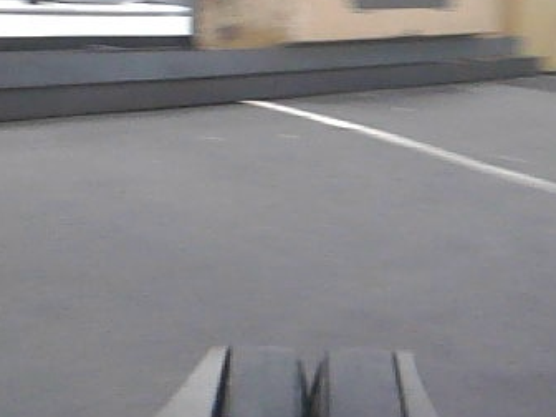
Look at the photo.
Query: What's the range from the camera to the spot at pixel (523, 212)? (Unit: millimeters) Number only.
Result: 757
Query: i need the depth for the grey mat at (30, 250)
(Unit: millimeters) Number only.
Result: 611
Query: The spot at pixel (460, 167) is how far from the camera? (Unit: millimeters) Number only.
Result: 903
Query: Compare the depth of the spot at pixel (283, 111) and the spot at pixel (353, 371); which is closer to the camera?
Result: spot at pixel (353, 371)
